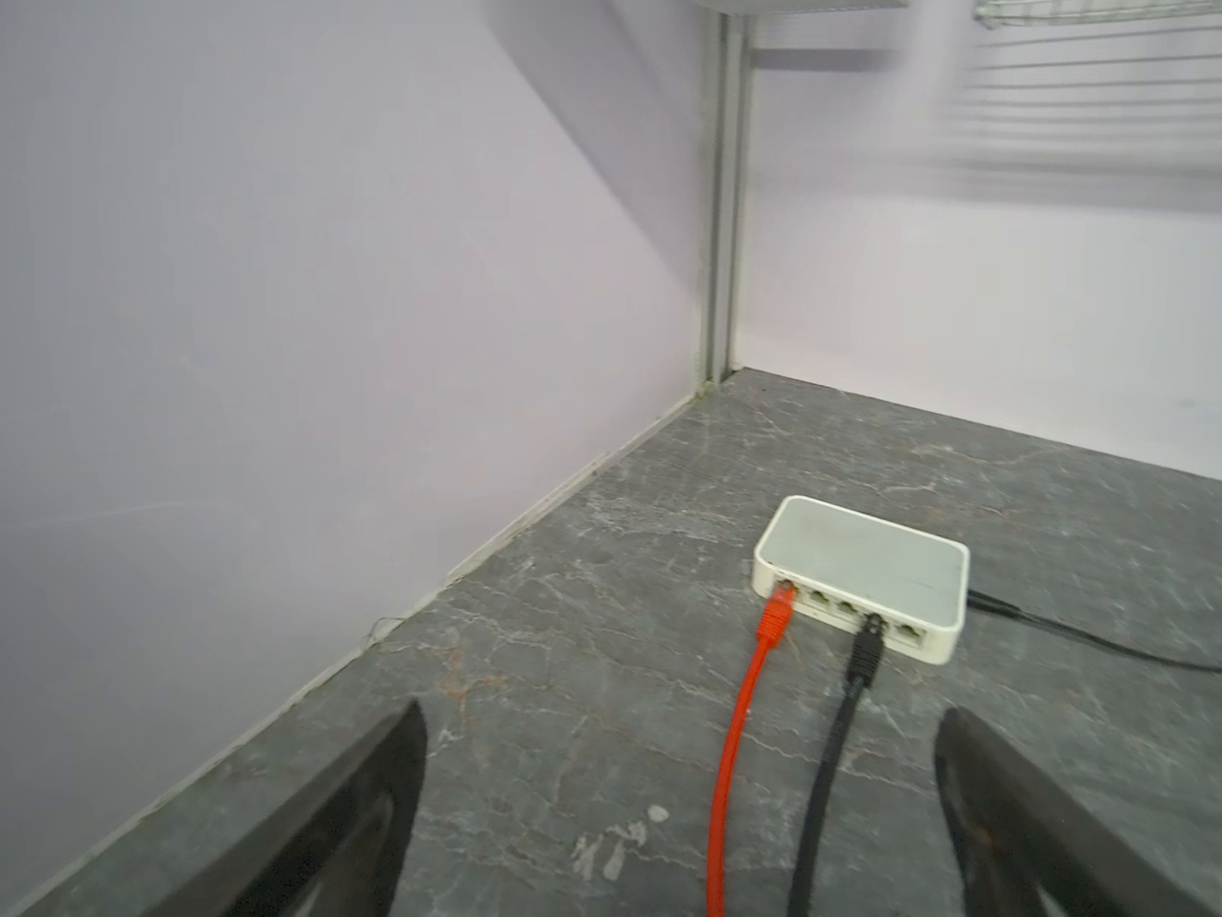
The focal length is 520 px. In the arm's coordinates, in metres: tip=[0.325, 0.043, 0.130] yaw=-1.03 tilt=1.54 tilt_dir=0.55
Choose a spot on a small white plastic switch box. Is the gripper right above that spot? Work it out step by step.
Small white plastic switch box: pixel (864, 565)
Where the gripper would land: below the picture
Offset right in the picture ≈ 0.110 m
Offset up in the picture ≈ 0.158 m
Picture right, in the arm's axes = (cos(yaw), sin(yaw)) = (cos(-1.03), sin(-1.03)) = (0.515, -0.857)
Picture up, in the arm's axes = (-sin(yaw), cos(yaw)) = (0.857, 0.515)
Move = offset right × picture right + offset up × picture up = 0.110 × (0.515, -0.857) + 0.158 × (0.857, 0.515) = (0.192, -0.013) m
Goal = tip + move = (0.325, 0.043) + (0.192, -0.013) = (0.517, 0.030) m
Distance to move = √(0.192² + (-0.013)²) = 0.192 m
Lined up (within 0.02 m)? 0.192 ≥ 0.02, so no
